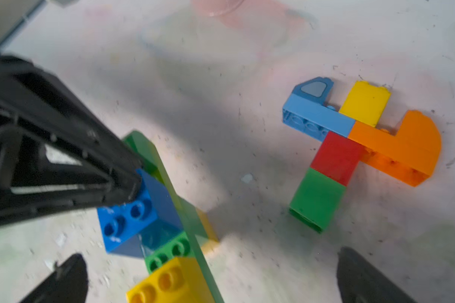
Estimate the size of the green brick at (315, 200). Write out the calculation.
Actual size ≈ 4.2 cm
Edges: (304, 223), (328, 177)
Size in pixels = √((328 - 304)² + (223 - 177)²) = 52 px
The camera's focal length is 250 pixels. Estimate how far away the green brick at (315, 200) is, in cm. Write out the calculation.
Depth = focal length · actual size / size in pixels = 250 · 4.2 / 52 = 20.2 cm
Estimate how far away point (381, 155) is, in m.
0.219
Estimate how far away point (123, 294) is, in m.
0.248
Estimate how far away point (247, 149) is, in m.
0.285
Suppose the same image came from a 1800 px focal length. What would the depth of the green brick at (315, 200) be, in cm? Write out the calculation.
Depth = focal length · actual size / size in pixels = 1800 · 4.2 / 52 = 145.4 cm
